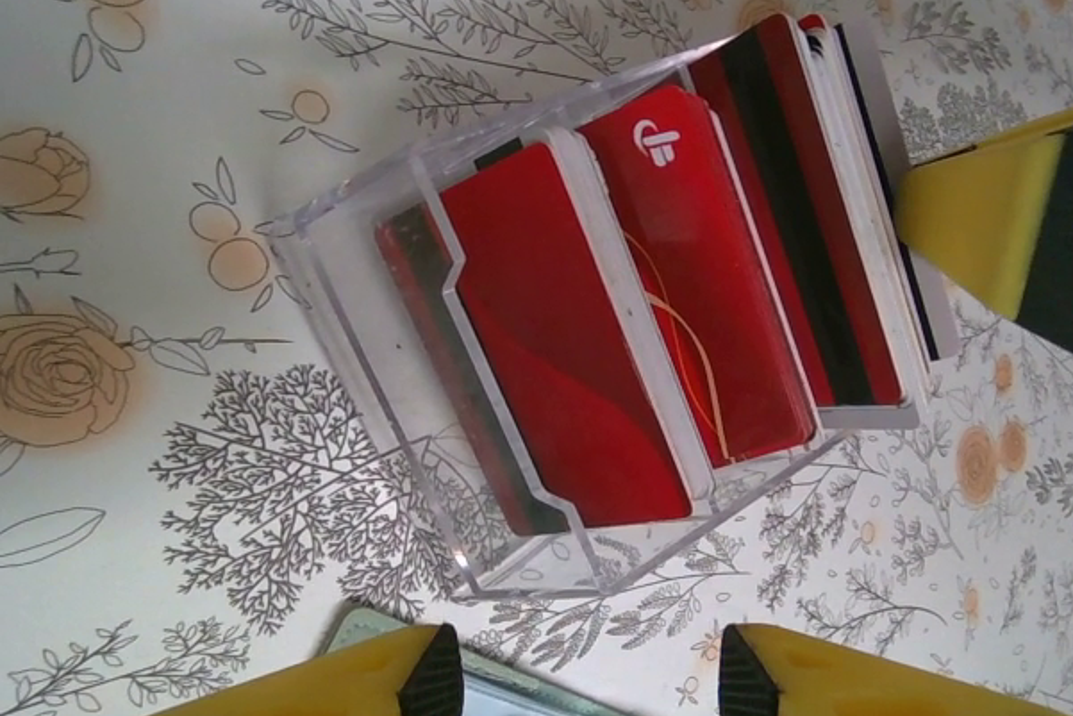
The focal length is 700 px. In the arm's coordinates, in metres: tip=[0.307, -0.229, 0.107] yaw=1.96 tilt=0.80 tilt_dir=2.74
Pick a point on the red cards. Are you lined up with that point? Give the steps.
Red cards: at (607, 311)
Spot straight below the gripper: (364, 570)
Offset right in the image: about 0.031 m
Offset up in the image: about 0.057 m
Image right, in the arm's axes = (cos(yaw), sin(yaw)) = (cos(1.96), sin(1.96)) = (-0.379, 0.925)
Image up, in the arm's axes = (-sin(yaw), cos(yaw)) = (-0.925, -0.379)
Move = offset right * image right + offset up * image up = 0.031 * (-0.379, 0.925) + 0.057 * (-0.925, -0.379) = (-0.064, 0.007) m
Goal = tip + move = (0.307, -0.229) + (-0.064, 0.007) = (0.243, -0.222) m
Distance to move = sqrt((-0.064)^2 + 0.007^2) = 0.064 m
Lined up (within 0.02 m)? 0.064 >= 0.02, so no
